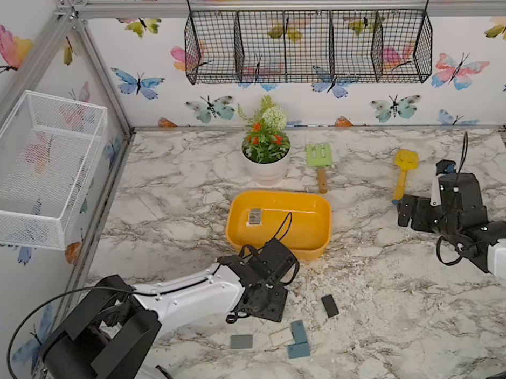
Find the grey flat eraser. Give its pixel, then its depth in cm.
(235, 340), 84.3 cm
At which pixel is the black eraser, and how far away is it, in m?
(327, 300), 0.893 m
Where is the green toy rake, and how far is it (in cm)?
(321, 157), 116.5 cm
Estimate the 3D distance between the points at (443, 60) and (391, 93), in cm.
16.9
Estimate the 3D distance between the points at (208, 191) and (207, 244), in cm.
16.2
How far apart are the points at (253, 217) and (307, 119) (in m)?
0.391
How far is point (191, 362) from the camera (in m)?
0.822
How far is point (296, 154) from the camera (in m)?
1.176
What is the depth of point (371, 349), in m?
0.838
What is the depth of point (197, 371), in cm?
81.6
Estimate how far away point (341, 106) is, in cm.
121.8
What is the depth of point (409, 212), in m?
0.819
